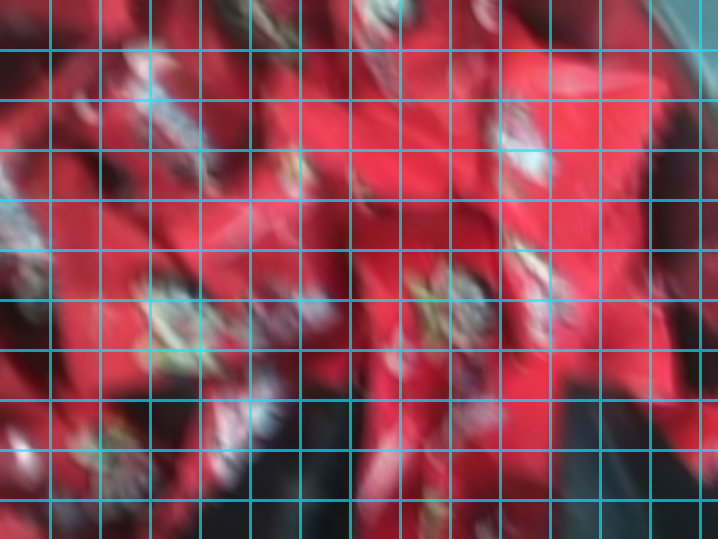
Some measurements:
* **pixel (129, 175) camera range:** 0.161 metres
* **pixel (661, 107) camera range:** 0.143 metres
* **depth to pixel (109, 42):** 0.147 metres
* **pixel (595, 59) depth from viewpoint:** 0.151 metres
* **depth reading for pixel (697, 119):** 0.142 metres
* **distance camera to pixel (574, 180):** 0.150 metres
